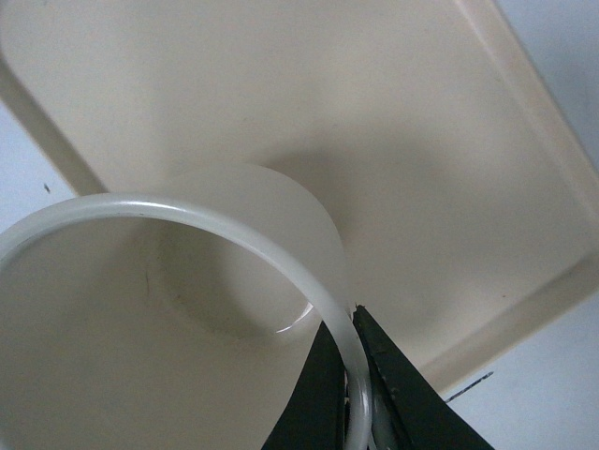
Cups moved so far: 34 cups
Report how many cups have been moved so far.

34 cups

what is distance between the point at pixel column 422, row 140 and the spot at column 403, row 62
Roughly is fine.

4 cm

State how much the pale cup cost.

Can't tell from the photo.

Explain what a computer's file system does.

It organises how files are stored, named and found on a storage device.

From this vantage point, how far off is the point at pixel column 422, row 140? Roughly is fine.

19 cm

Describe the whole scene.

A white or cream cup is seen close up from above, with its rim filling the lower left of the view. Dark gripper fingers are at its edge near the bottom. Behind it is a shallow cream tray with raised edges, resting on a pale bluish-white surface with a few dark marks.

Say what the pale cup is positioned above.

A shallow cream-coloured tray.

